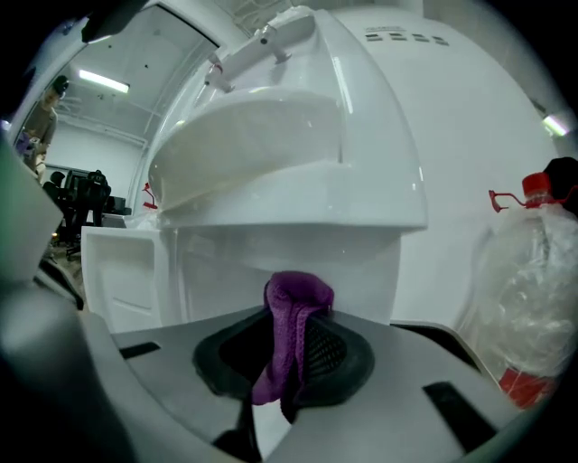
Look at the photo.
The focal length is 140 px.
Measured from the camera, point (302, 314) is 3.3 in away.
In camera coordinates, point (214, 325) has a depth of 2.4 in.
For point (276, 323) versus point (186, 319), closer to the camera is point (276, 323).
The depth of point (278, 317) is 3.4 in.
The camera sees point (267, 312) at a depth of 3.5 in.
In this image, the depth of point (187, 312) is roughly 7.3 in.
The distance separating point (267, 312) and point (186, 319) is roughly 8.5 in.
